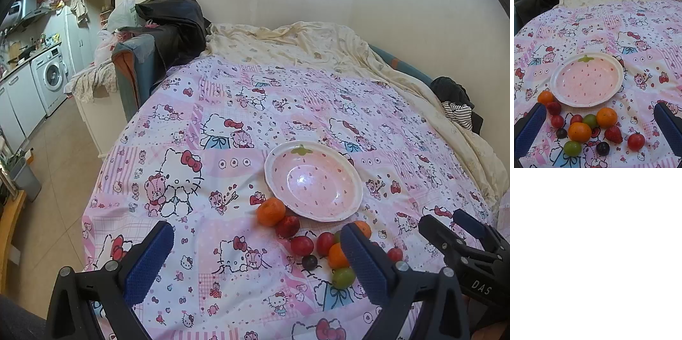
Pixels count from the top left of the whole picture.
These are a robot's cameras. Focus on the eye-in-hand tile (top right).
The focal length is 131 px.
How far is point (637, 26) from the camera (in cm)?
52.3
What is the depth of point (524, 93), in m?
0.35
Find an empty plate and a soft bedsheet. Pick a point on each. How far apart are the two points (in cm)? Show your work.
Empty plate: at (618, 82), depth ≈ 32.5 cm
Soft bedsheet: at (669, 52), depth ≈ 36.3 cm
Offset across the image ≈ 18.7 cm
Depth offset = 36.3 - 32.5 = 3.8 cm
Total distance = sqrt(offset across the image^2 + depth offset^2) = sqrt(18.7^2 + 3.8^2) = 19.1 cm
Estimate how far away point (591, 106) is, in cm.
27.3
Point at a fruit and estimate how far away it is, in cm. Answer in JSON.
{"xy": [580, 132], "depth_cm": 21.4}
